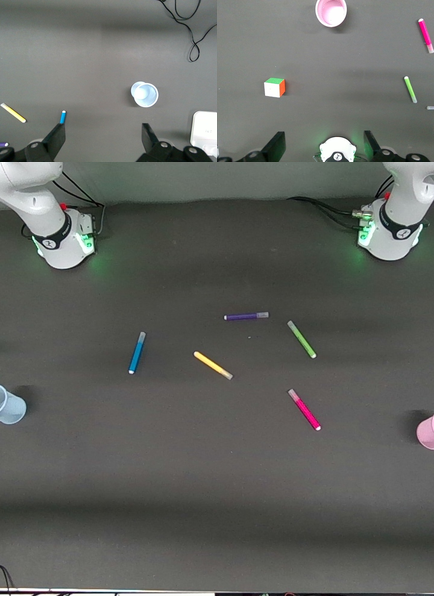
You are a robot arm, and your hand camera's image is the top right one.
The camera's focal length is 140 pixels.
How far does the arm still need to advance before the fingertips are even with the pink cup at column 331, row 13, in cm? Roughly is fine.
Roughly 34 cm.
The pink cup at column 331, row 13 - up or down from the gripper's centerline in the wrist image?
Up.
